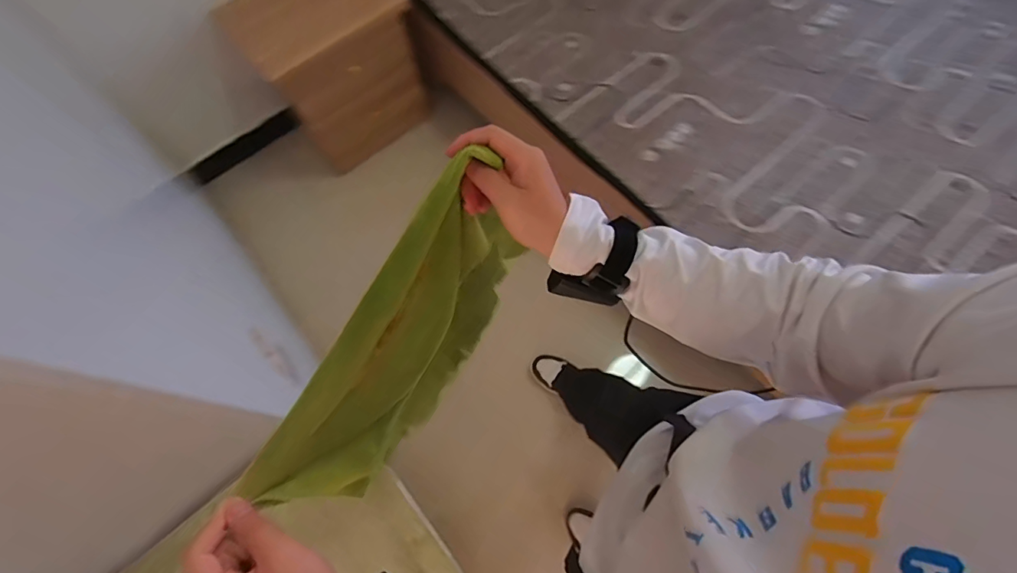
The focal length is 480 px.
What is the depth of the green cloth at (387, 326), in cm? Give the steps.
Opposite edges: (497, 155), (263, 506)
Real span ≈ 39.1 cm
Apparent span = √((497 − 263)² + (506 − 155)²) = 422 px
Distance from the camera = focal length × real span / apparent span = 480 × 39.1 / 422 = 44.5 cm
